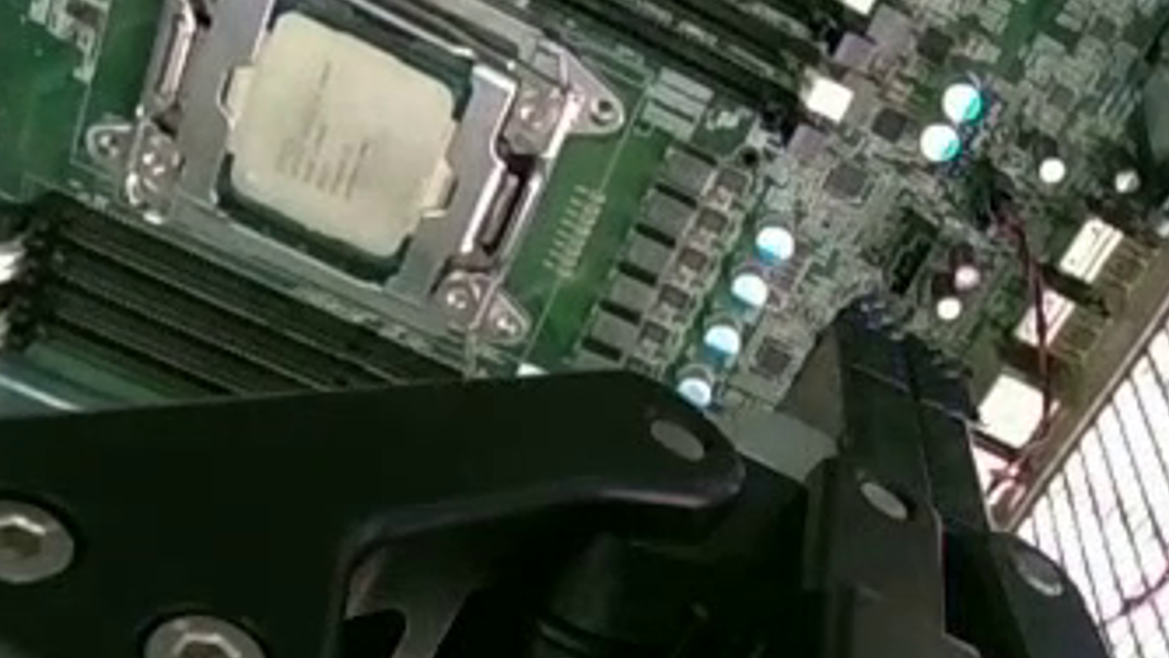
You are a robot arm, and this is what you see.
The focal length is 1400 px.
10 cm wide hole, the cpu pass or not
Yes

